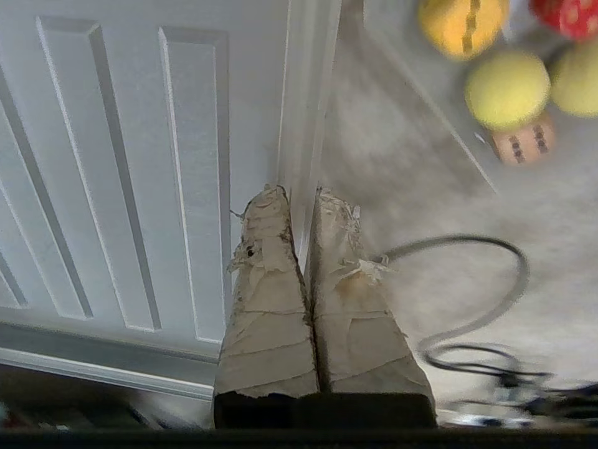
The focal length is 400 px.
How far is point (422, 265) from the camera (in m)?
0.57
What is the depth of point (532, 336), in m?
0.71
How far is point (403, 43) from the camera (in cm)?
35.4
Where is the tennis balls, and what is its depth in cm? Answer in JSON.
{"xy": [507, 91], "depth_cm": 33.7}
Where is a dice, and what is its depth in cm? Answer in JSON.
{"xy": [525, 140], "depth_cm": 39.2}
